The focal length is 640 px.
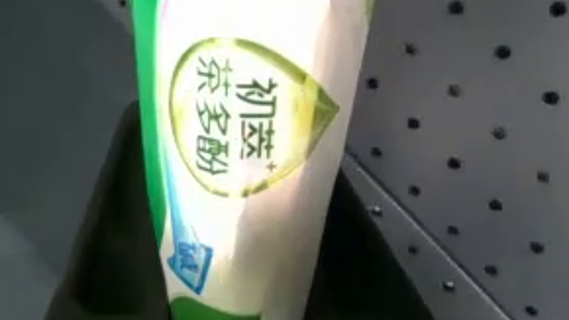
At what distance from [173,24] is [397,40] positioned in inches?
9.01

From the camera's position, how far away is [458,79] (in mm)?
276

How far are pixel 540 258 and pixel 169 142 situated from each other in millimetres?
269

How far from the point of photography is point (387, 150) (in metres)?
0.308

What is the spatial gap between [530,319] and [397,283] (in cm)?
25.7

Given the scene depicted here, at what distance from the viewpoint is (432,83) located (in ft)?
0.924

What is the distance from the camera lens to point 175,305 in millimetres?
76

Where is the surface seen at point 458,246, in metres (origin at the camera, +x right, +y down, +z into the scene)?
(0.078, 0.040, 0.317)

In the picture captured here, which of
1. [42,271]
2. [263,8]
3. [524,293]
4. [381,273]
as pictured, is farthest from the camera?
[524,293]

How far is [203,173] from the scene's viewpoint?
65mm

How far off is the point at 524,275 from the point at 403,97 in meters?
0.098

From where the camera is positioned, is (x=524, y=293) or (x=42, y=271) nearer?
(x=42, y=271)

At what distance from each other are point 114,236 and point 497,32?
0.685 ft

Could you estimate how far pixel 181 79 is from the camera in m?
0.061

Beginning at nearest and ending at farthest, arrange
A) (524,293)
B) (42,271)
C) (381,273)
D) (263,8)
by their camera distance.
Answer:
(263,8) → (381,273) → (42,271) → (524,293)

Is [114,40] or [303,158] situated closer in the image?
[303,158]

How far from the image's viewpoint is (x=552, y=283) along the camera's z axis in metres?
0.306

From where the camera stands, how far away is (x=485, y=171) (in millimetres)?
292

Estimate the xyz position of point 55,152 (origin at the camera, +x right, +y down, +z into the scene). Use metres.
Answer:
(-0.107, -0.004, 0.286)

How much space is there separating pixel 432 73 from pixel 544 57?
0.041 m

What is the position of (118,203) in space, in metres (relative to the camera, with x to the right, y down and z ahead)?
(-0.025, 0.006, 0.092)

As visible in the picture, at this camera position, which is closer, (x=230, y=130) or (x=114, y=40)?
(x=230, y=130)

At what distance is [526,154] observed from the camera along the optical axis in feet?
0.919
